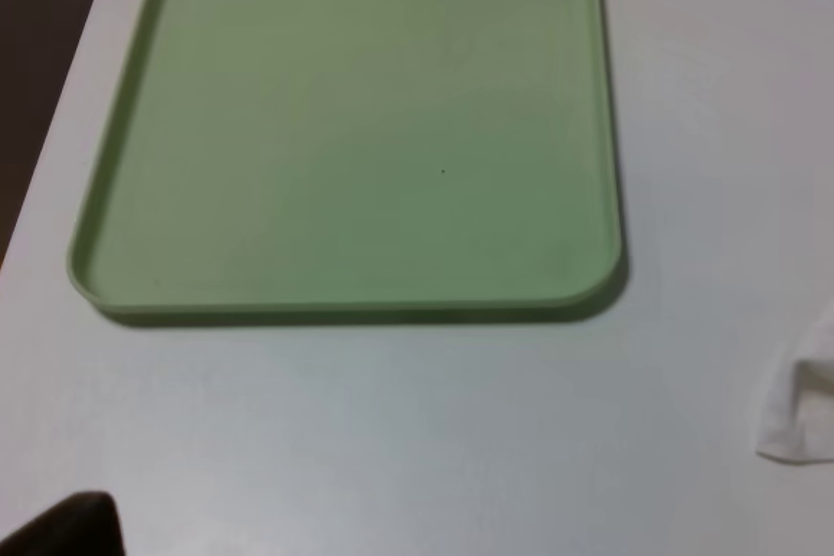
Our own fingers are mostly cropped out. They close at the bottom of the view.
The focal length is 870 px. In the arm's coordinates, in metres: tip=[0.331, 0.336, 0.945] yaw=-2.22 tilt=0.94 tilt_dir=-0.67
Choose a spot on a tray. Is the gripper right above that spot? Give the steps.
Tray: at (346, 153)
Where the gripper would land: below the picture
Gap right in the picture ≈ -0.046 m
Gap up in the picture ≈ 0.250 m
Picture right, in the arm's axes = (cos(yaw), sin(yaw)) = (cos(-2.22), sin(-2.22)) = (-0.605, -0.797)
Picture up, in the arm's axes = (-sin(yaw), cos(yaw)) = (0.797, -0.605)
Move = gap right * picture right + gap up * picture up = -0.046 * (-0.605, -0.797) + 0.250 * (0.797, -0.605) = (0.227, -0.115) m
Target = tip + move = (0.331, 0.336) + (0.227, -0.115) = (0.558, 0.221) m
Length of the move = sqrt(0.227^2 + (-0.115)^2) = 0.254 m
Lined up (within 0.02 m)? 0.254 >= 0.02, so no
